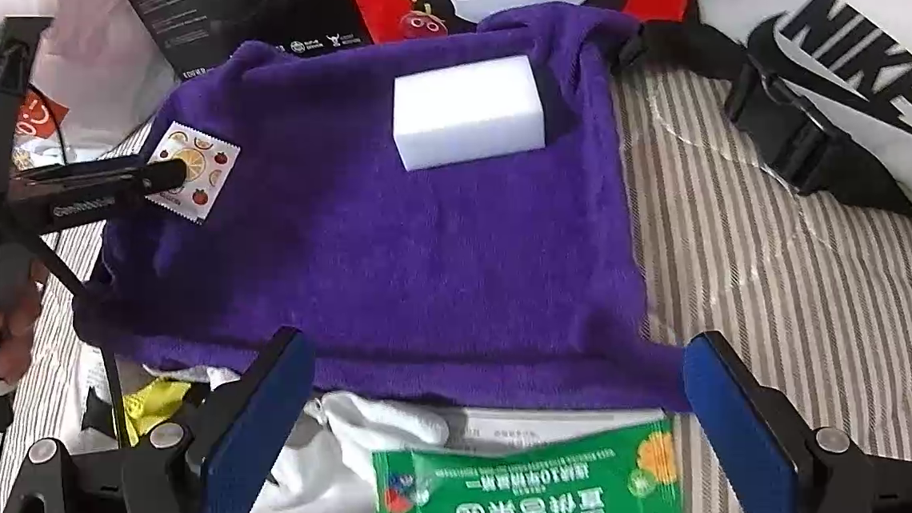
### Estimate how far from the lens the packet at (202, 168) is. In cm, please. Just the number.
31.0

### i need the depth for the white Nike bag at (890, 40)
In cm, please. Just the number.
17.4

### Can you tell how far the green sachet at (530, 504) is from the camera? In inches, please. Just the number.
6.5

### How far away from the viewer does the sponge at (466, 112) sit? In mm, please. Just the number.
260

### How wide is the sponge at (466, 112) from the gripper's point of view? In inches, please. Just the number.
3.1

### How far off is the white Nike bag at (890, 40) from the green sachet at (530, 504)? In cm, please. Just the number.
26.5

